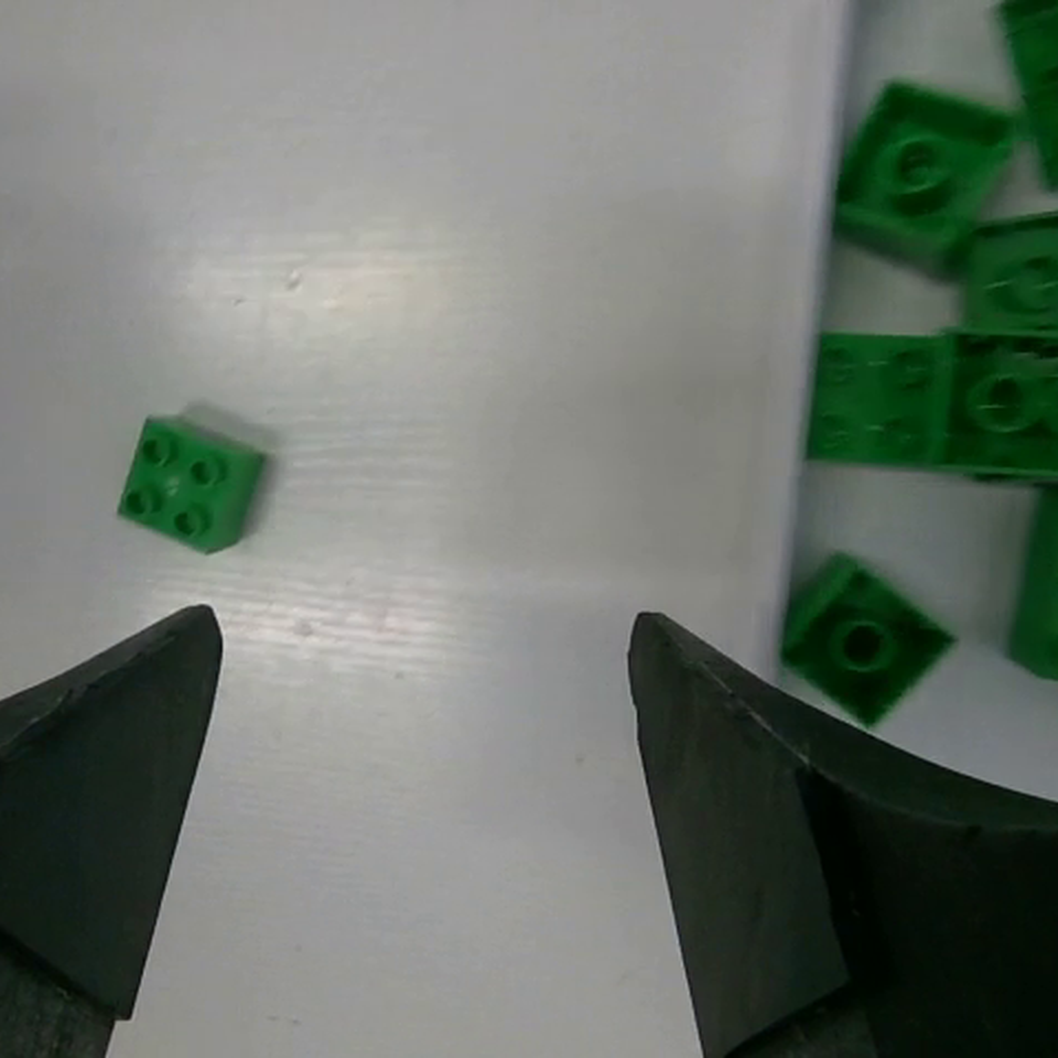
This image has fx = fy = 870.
the small dark green lego at (x=858, y=640) measured width - 35 mm
sensor-to-small dark green lego at (x=858, y=640) distance - 218 mm
the white tray at (x=490, y=252) → the small dark green lego at (x=858, y=640) length - 142 mm
